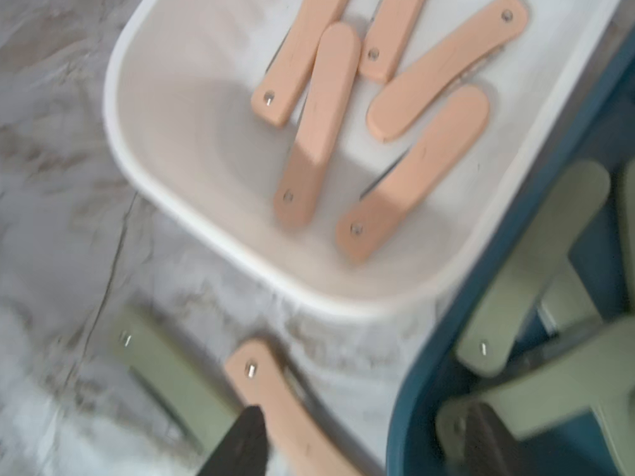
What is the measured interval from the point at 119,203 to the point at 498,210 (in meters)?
0.198

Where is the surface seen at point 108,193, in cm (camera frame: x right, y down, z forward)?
(-11.2, -2.4, 24.5)

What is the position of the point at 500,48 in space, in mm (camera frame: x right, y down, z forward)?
(94, -91, 200)

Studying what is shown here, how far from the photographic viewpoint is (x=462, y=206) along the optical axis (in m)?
0.199

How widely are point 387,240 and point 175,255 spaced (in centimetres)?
11.1

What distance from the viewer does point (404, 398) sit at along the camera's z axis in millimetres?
137

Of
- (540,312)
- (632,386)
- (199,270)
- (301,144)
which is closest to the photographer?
(632,386)

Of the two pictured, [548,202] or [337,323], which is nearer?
[548,202]

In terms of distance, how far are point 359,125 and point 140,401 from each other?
6.58 inches

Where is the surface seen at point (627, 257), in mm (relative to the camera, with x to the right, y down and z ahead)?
(135, 8, 173)

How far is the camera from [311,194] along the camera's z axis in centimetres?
20.7

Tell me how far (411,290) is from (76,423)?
18.9 centimetres

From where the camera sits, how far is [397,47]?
0.203 m

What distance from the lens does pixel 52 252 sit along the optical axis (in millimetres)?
249

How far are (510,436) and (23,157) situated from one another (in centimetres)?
28.0

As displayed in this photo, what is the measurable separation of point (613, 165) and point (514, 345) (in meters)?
0.091

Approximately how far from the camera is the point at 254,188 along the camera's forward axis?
8.75 inches

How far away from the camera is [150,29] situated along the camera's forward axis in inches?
6.89

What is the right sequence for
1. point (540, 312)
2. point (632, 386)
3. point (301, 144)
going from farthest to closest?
point (301, 144) → point (540, 312) → point (632, 386)

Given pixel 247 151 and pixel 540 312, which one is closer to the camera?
pixel 540 312

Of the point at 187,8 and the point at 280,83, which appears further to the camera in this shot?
the point at 280,83

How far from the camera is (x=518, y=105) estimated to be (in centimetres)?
19.6

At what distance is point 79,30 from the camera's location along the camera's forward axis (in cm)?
25.9
